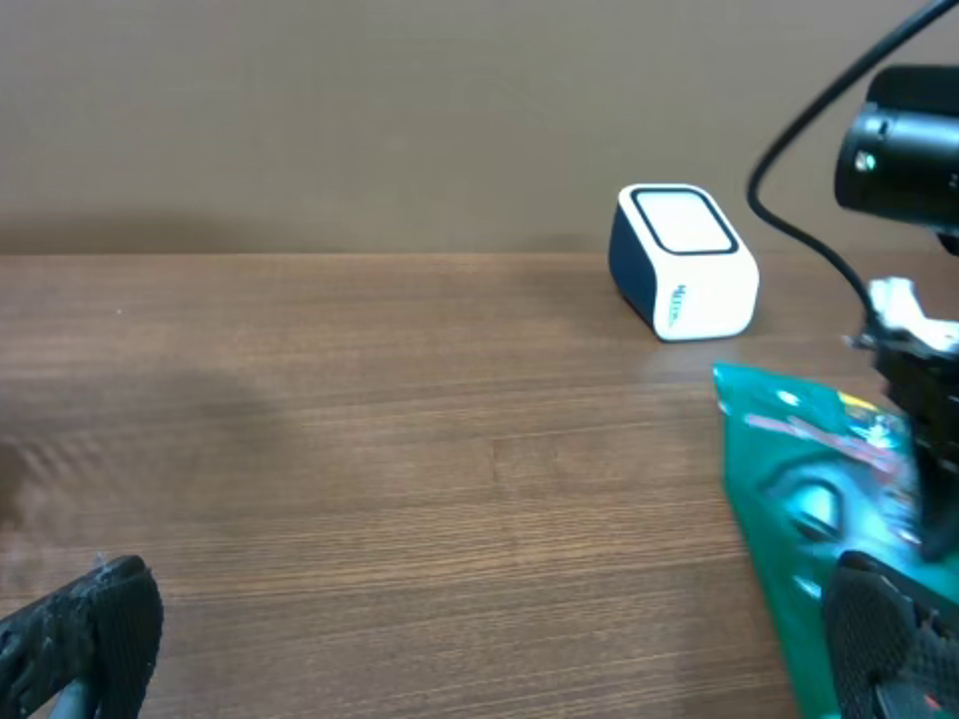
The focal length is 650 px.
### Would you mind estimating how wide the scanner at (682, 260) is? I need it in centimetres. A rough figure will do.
About 12 cm

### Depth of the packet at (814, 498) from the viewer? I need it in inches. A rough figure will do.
About 14 in

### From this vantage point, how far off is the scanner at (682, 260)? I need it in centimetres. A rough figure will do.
About 48 cm

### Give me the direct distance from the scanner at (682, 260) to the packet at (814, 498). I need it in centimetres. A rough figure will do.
About 20 cm

